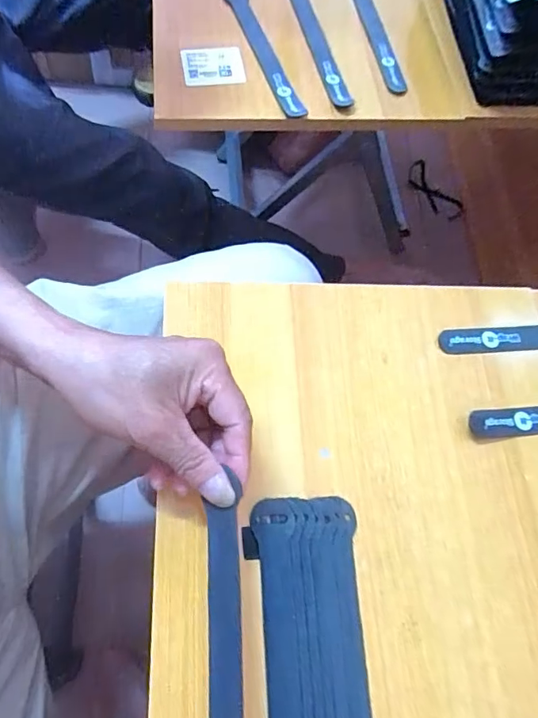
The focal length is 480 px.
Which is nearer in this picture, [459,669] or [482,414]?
[459,669]

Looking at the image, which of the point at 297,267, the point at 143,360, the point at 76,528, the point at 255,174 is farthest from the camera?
the point at 255,174

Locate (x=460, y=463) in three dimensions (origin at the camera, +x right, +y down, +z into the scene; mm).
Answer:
(129, 70, 359)

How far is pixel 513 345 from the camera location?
15.69 inches

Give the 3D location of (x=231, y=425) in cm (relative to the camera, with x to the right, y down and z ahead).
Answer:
(-2.3, 3.7, 27.6)

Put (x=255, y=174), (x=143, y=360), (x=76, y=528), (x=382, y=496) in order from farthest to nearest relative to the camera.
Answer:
(x=255, y=174), (x=76, y=528), (x=382, y=496), (x=143, y=360)

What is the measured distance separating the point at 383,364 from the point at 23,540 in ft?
1.032

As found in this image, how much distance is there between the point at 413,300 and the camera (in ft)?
1.305

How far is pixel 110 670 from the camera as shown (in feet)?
2.144

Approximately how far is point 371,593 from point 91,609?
1.767 ft

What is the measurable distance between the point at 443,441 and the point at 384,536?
81 millimetres

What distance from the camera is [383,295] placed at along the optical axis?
39.6cm

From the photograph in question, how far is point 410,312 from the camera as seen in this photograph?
393 mm

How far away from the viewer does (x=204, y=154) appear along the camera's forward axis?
102.4 centimetres

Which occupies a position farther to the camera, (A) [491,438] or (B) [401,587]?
(A) [491,438]

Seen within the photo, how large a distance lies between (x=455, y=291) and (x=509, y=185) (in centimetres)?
75.1

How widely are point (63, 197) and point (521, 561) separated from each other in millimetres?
665

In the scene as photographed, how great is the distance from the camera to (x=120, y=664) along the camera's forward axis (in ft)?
2.165

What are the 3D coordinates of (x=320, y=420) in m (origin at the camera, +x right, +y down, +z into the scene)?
(0.034, 0.042, 0.353)

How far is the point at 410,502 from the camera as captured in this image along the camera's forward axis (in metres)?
0.342

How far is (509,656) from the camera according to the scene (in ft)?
1.049

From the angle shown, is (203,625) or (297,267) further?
(297,267)

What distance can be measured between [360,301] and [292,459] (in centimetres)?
13.4
